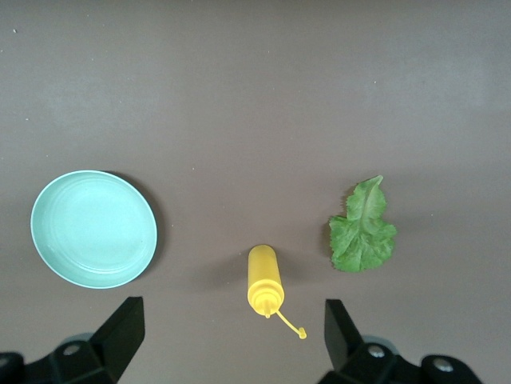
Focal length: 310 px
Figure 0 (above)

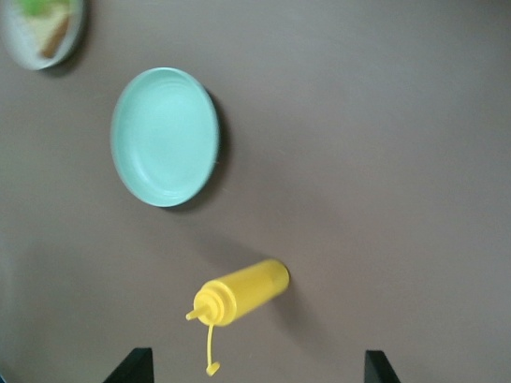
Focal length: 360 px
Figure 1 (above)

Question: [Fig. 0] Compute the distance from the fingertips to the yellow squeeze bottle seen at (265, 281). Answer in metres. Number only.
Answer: 0.234

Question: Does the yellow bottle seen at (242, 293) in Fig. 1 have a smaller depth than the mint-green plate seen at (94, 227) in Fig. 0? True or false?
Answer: true

